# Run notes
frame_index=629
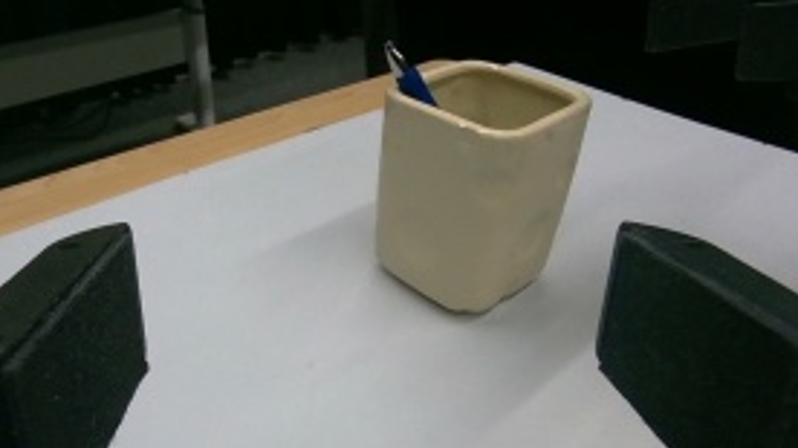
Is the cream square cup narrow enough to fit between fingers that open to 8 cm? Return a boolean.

False

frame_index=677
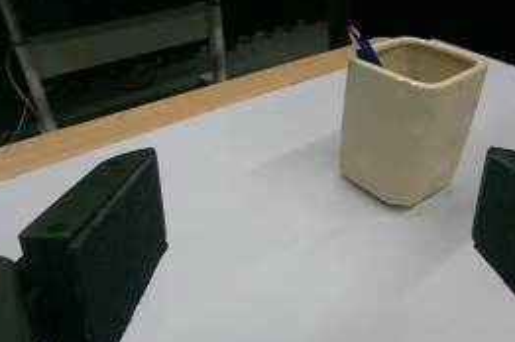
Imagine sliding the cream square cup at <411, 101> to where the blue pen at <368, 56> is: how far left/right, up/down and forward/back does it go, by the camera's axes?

2.2 cm to the left, 4.3 cm up, 3.9 cm forward.

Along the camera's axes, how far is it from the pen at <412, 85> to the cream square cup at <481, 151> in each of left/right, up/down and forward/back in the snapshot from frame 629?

2.6 cm to the right, 4.2 cm down, 4.0 cm back.

